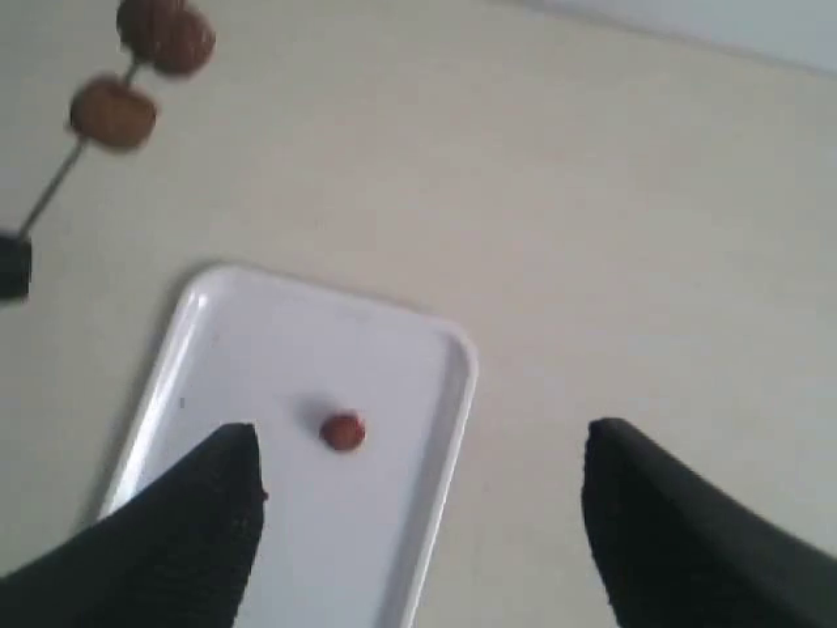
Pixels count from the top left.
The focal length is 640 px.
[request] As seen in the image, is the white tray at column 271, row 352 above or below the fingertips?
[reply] above
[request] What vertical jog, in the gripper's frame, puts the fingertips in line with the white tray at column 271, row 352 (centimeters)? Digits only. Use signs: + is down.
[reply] 10.6
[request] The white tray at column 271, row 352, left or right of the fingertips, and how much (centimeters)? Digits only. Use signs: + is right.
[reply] -9.0
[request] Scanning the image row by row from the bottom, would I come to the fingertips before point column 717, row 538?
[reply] no
